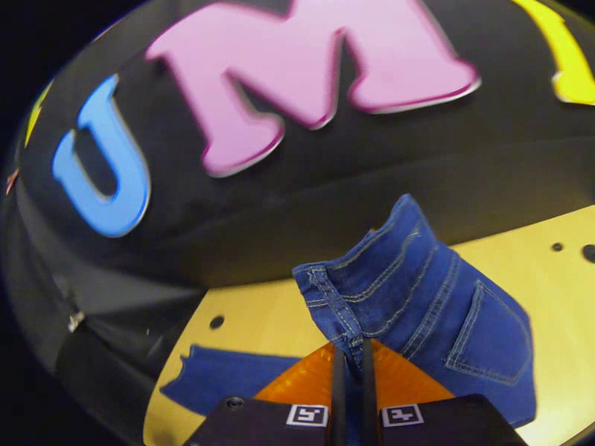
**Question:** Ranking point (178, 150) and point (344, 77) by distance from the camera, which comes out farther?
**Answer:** Of point (178, 150) and point (344, 77), the one farther from the camera is point (178, 150).

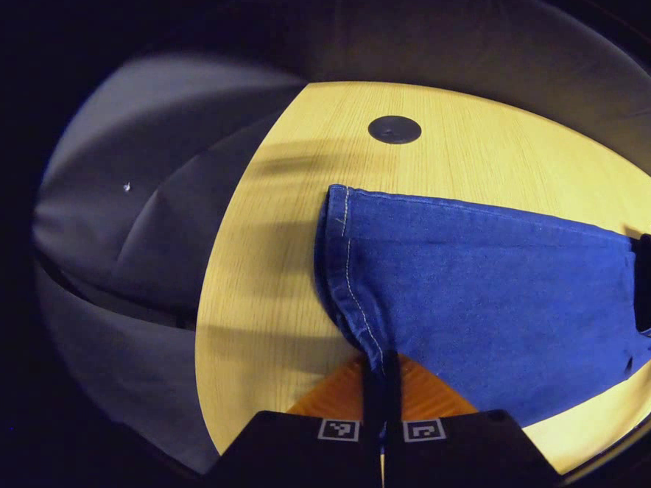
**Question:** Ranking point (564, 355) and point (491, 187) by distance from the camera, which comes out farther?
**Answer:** Of point (564, 355) and point (491, 187), the one farther from the camera is point (491, 187).

